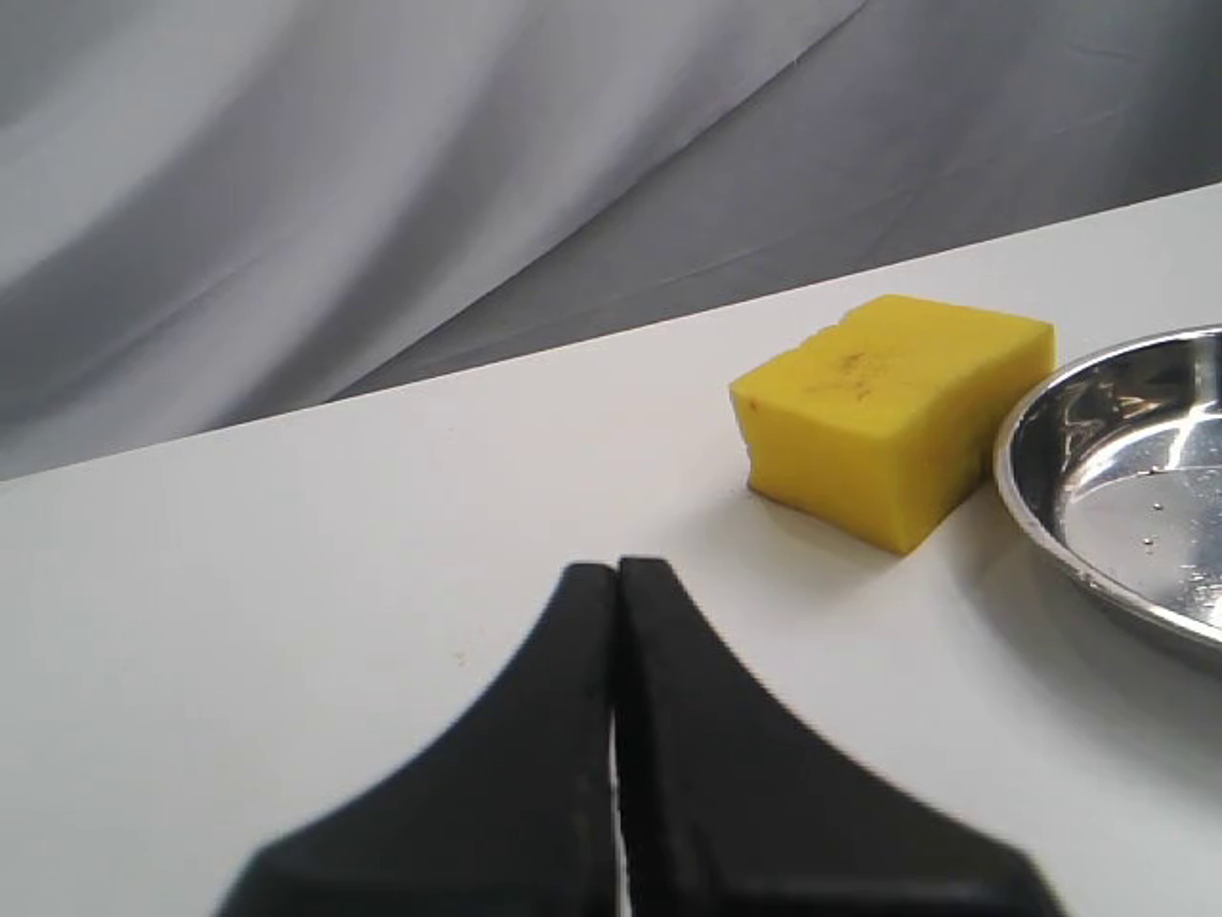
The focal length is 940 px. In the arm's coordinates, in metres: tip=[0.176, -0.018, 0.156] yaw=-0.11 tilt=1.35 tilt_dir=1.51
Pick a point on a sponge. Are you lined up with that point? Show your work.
Sponge: at (892, 411)
Where the gripper would land, going straight down: below the picture
Gap right in the picture ≈ 0.090 m
Gap up in the picture ≈ 0.246 m
Picture right, in the arm's axes = (cos(yaw), sin(yaw)) = (cos(-0.11), sin(-0.11)) = (0.994, -0.110)
Picture up, in the arm's axes = (-sin(yaw), cos(yaw)) = (0.110, 0.994)
Move = gap right · picture right + gap up · picture up = 0.090 · (0.994, -0.110) + 0.246 · (0.110, 0.994) = (0.117, 0.235) m
New position = tip + move = (0.176, -0.018) + (0.117, 0.235) = (0.293, 0.217) m
Distance to move = √(0.117² + 0.235²) = 0.263 m
Lined up (within 0.02 m)? 0.263 ≥ 0.02, so no
